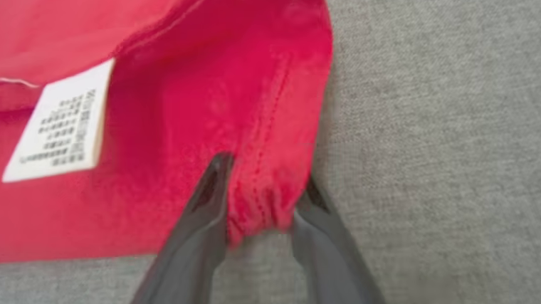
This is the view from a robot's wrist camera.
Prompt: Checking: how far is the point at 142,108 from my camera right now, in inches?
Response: 4.6 inches

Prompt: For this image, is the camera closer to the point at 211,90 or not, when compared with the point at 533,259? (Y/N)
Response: N

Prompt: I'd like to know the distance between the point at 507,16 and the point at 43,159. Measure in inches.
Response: 5.5 inches

